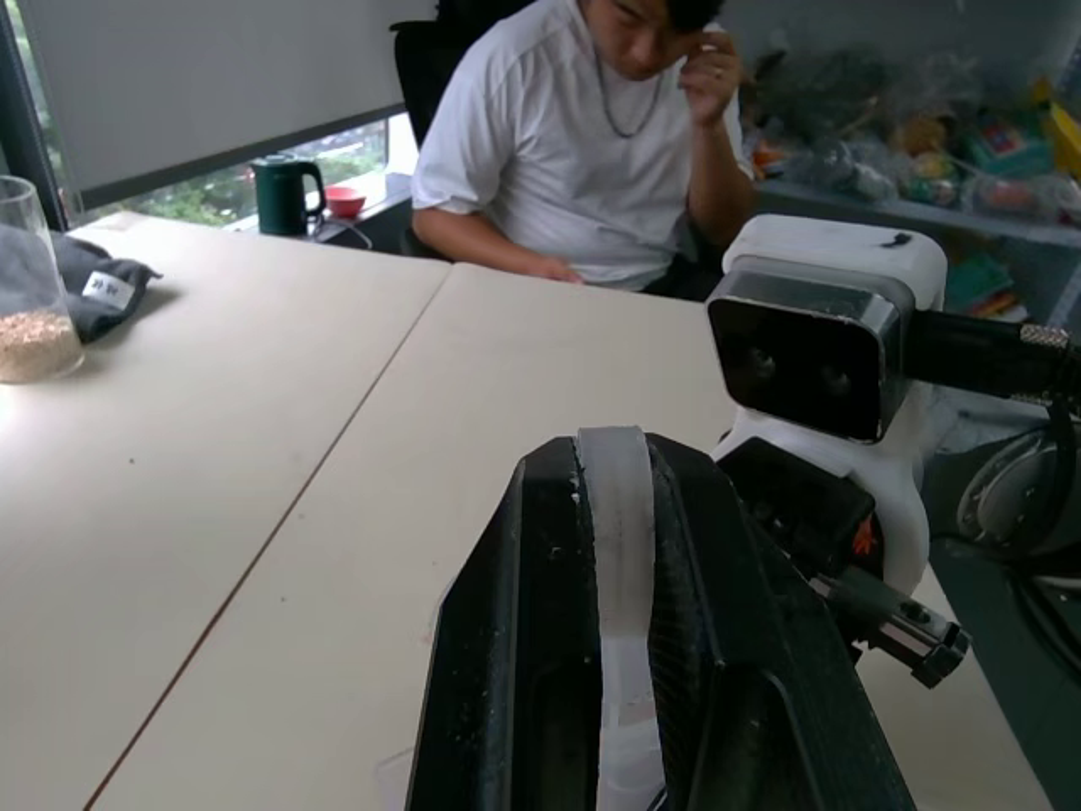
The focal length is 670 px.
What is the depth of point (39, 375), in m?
0.441
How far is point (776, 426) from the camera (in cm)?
18.0
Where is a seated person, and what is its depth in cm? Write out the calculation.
Location: (592, 136)
Edge pixels: (421, 150), (740, 150)
Size in pixels = 740 - 421 = 319 px
True size ≈ 49.3 cm
Depth = focal length × true size / size in pixels = 670 × 49.3 / 319 = 103.5 cm
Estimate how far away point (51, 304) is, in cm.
43.7
